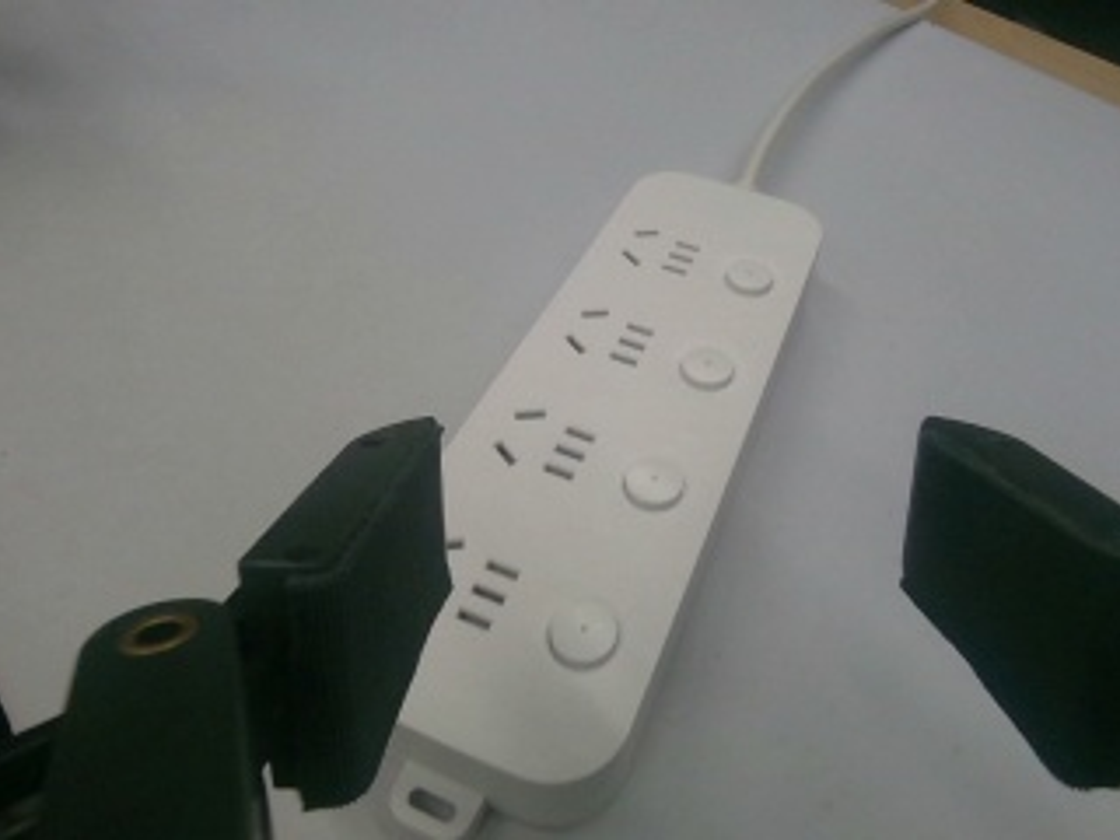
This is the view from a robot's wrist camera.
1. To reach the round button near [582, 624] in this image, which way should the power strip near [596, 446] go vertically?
down
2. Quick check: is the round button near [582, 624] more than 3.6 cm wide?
No
